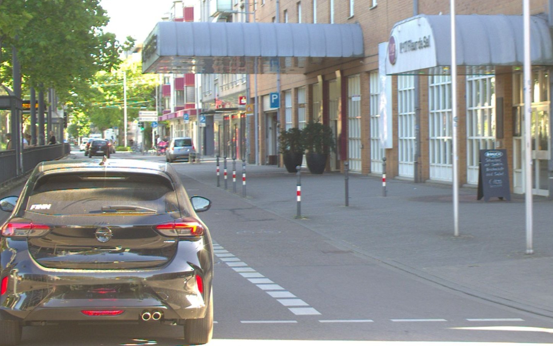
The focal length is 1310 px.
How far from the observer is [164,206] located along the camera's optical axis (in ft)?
31.3

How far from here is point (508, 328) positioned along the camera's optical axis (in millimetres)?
11571

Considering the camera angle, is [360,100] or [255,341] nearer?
[255,341]

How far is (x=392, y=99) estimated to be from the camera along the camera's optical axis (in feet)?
152

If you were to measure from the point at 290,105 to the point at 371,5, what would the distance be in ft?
62.2

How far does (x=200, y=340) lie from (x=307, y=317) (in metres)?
2.45

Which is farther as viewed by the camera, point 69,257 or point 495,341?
point 495,341

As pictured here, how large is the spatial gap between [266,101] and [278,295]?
65133 mm

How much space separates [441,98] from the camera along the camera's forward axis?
39715 millimetres

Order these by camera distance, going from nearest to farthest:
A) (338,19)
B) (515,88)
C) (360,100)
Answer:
(515,88)
(360,100)
(338,19)

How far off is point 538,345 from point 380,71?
37.5 meters

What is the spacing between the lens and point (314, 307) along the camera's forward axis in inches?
497

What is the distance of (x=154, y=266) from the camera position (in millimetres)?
9291

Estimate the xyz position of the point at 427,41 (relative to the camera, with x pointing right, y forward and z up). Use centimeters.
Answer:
(342, 2969, 297)

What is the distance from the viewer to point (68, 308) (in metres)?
9.35

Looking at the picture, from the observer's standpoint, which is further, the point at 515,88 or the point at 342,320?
the point at 515,88

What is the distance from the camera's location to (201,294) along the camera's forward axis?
31.0ft

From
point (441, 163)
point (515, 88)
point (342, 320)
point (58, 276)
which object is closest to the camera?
point (58, 276)

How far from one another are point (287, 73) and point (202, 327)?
196 feet

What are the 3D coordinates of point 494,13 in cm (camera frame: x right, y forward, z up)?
(561, 3371, 408)

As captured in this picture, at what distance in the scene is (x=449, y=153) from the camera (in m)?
39.2

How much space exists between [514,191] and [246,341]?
19.2 meters

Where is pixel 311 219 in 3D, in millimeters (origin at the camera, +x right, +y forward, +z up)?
(668, 25116, -877)
